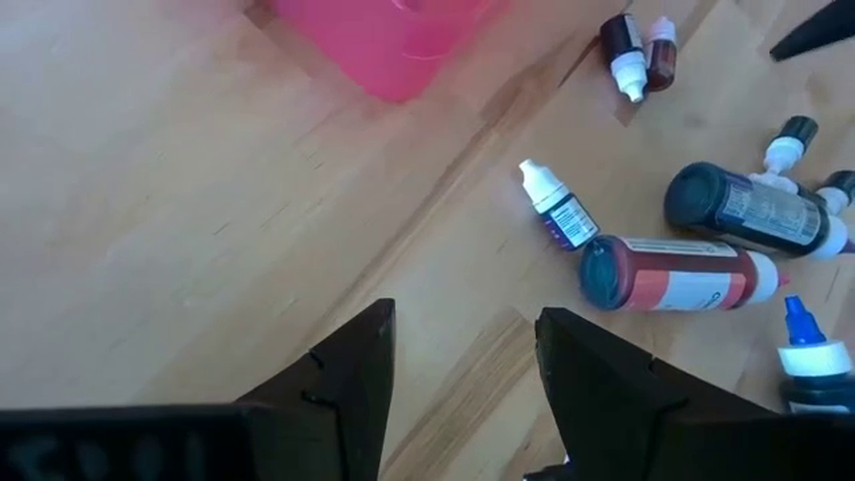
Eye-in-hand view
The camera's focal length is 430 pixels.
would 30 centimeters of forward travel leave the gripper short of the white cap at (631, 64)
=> no
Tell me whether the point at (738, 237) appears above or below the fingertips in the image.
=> The point at (738, 237) appears above the fingertips in the image.
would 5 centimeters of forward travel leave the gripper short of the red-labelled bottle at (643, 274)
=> yes
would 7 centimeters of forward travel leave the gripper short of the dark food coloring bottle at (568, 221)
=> yes
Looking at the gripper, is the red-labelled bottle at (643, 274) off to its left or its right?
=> Right, as far as I can tell.
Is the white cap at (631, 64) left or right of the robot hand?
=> From what I can see, right.
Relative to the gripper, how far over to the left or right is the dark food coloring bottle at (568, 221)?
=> Best guess: 5 centimeters to the right.
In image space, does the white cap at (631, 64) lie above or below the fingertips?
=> The white cap at (631, 64) appears above the fingertips in the 2D image.
